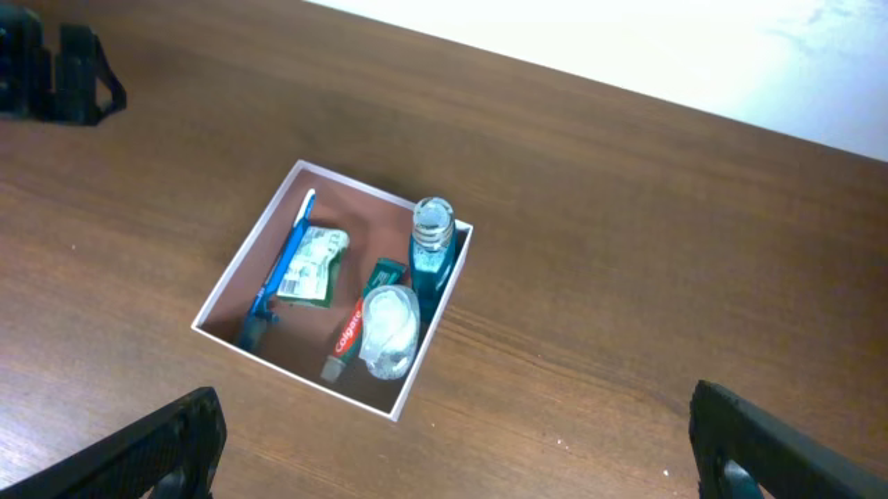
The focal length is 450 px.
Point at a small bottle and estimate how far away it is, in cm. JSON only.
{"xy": [433, 240], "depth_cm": 35.4}
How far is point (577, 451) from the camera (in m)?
0.446
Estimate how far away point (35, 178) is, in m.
0.545
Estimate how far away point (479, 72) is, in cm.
64.5
